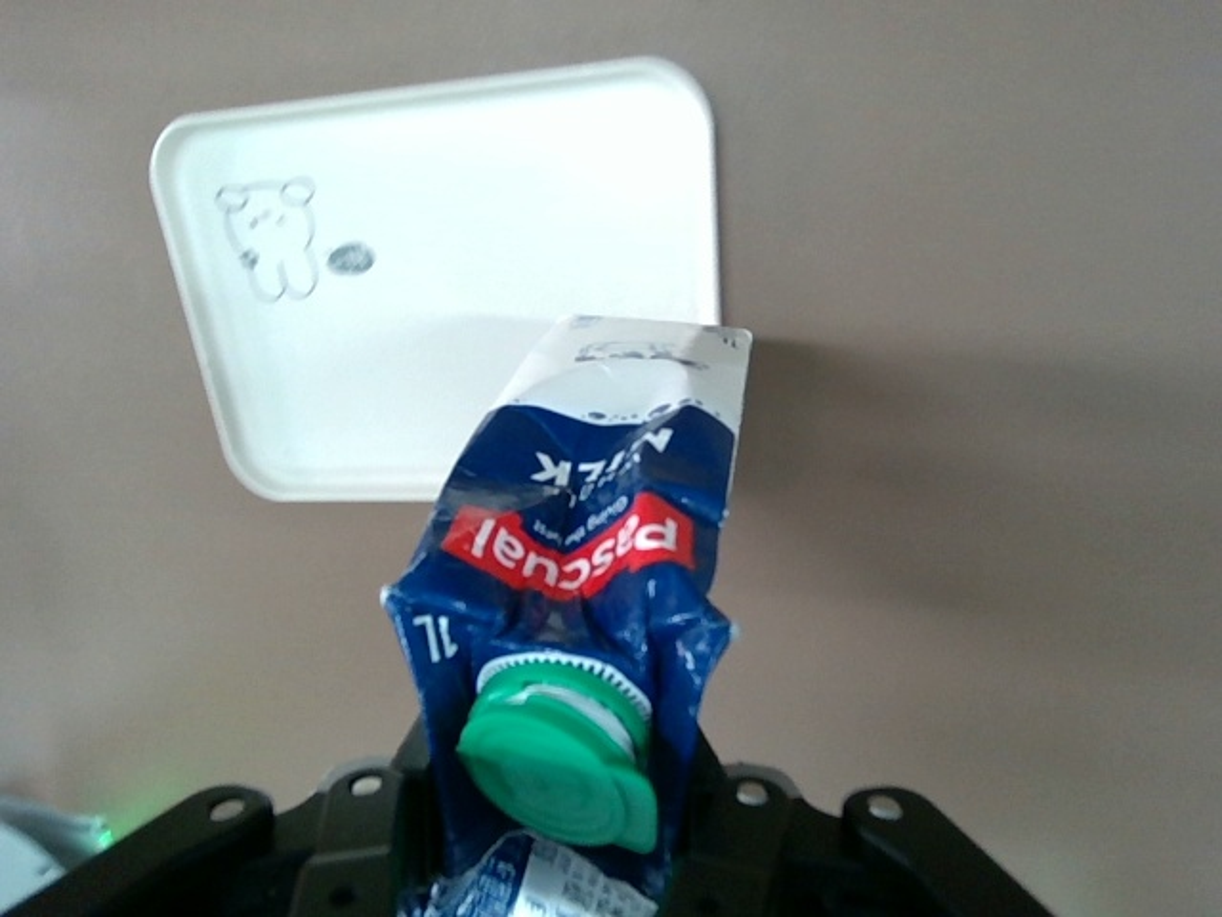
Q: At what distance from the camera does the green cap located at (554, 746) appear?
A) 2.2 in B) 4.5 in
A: B
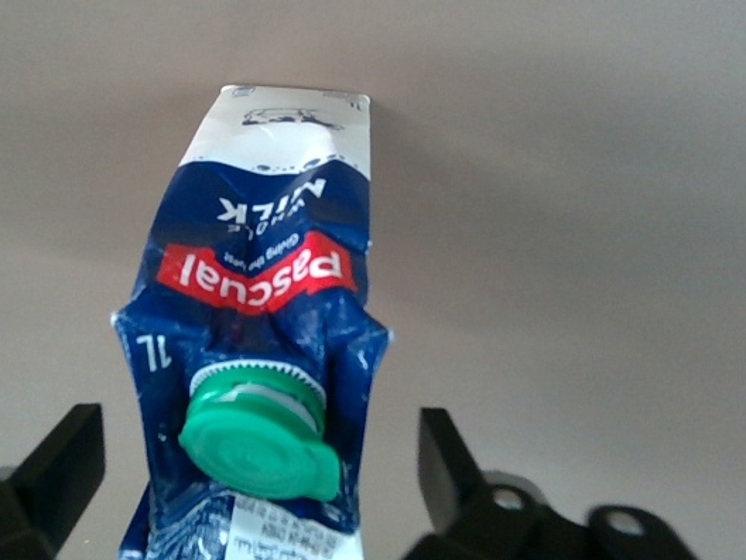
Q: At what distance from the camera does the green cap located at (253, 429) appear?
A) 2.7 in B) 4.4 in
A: B
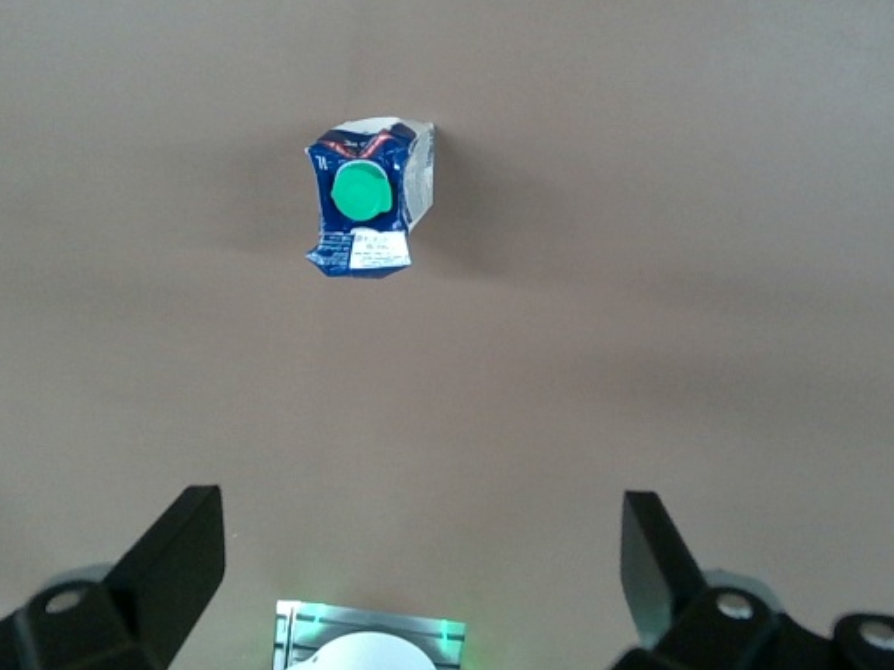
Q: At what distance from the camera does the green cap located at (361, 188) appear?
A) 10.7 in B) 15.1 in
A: B
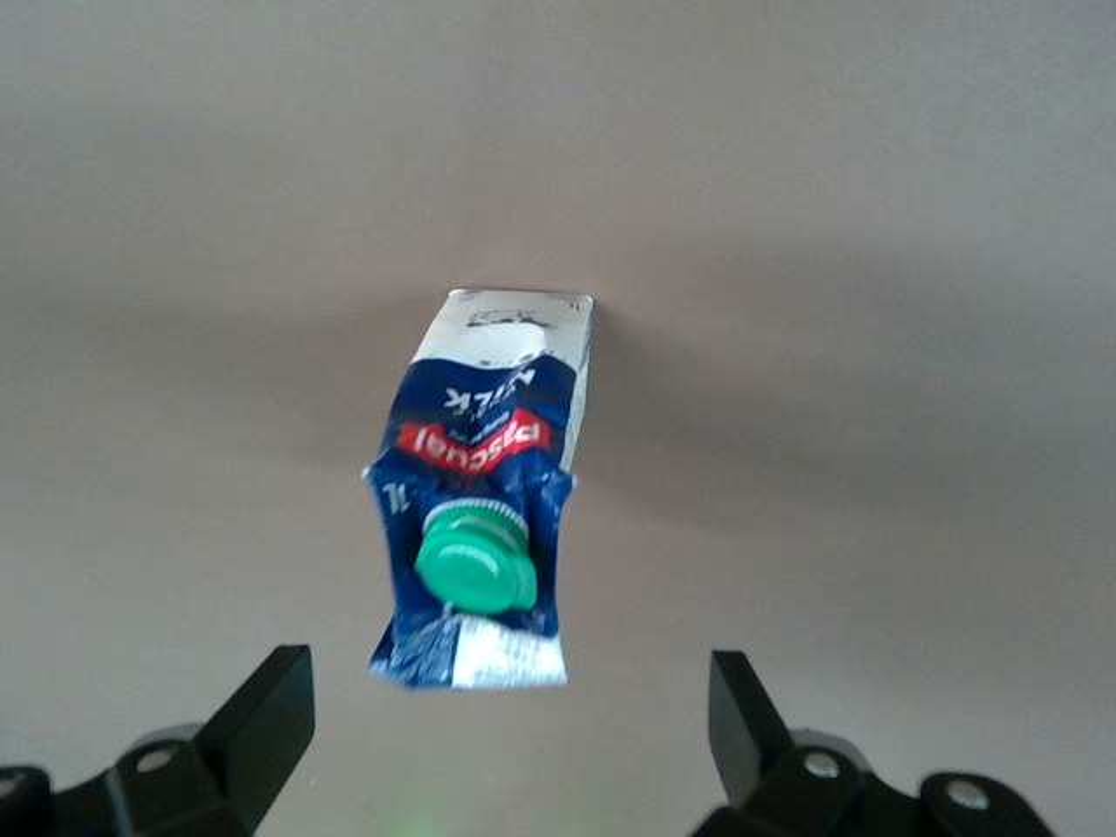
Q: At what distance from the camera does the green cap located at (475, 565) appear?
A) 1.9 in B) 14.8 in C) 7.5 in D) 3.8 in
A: C
